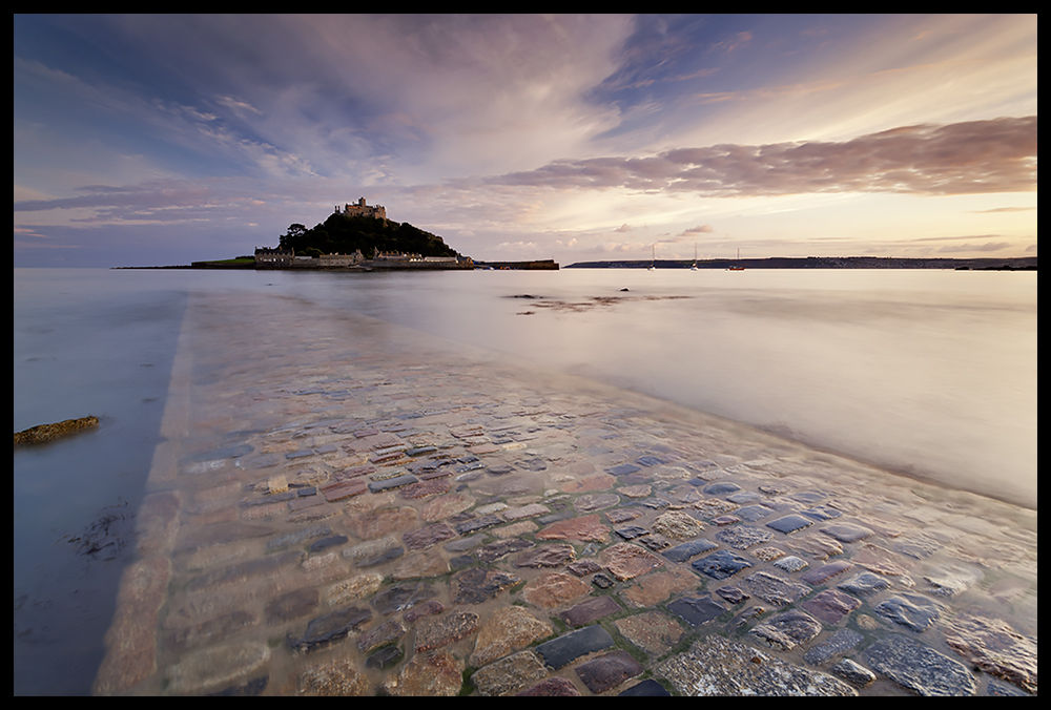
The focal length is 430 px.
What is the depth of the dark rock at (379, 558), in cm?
289.6
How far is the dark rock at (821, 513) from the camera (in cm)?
361.7
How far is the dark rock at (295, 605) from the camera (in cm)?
247.3
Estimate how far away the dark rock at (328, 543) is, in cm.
307.7
